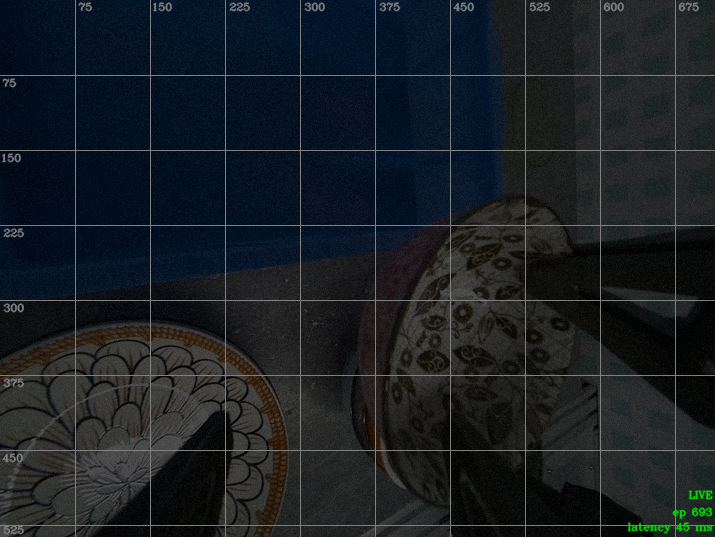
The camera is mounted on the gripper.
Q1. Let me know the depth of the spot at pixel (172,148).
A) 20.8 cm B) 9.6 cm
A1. A)

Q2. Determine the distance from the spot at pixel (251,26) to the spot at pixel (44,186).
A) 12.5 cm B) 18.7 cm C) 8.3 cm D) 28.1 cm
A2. B)

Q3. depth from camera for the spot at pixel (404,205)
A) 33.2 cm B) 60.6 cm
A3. A)

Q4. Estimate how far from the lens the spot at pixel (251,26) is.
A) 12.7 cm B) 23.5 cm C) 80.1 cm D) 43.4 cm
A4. B)

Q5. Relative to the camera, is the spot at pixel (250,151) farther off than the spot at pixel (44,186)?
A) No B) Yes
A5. B)

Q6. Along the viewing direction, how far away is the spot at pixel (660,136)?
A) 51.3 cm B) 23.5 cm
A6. A)

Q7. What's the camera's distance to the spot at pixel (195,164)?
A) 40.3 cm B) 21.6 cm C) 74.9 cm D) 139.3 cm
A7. B)

